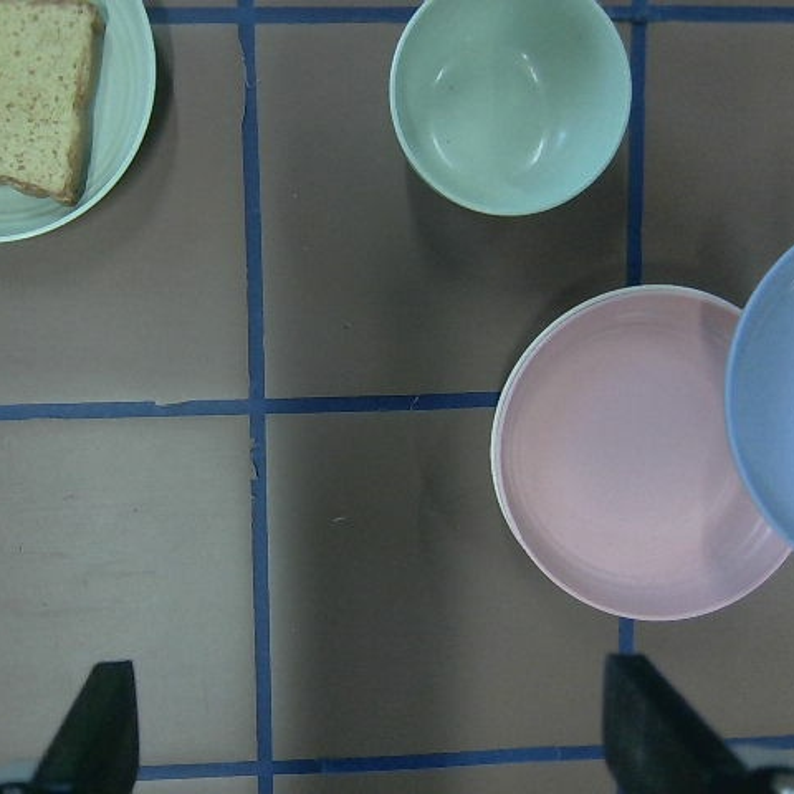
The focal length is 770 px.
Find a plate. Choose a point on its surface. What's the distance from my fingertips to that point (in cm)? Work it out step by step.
Where the fingertips would meet: at (365, 675), depth ≈ 16.0 cm
Plate: at (622, 495), depth ≈ 49.6 cm
Forward = object depth − fingertip depth = 49.6 − 16.0 = 33.6 cm
Right of the fingertips ≈ 19.3 cm
Down from the fingertips ≈ 0.4 cm
Straight-line distance = √(forward² + right² + down²) = √(33.6² + 19.3² + 0.4²) = 38.8 cm
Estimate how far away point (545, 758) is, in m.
0.515
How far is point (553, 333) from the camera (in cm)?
46.1
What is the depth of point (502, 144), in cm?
46.8
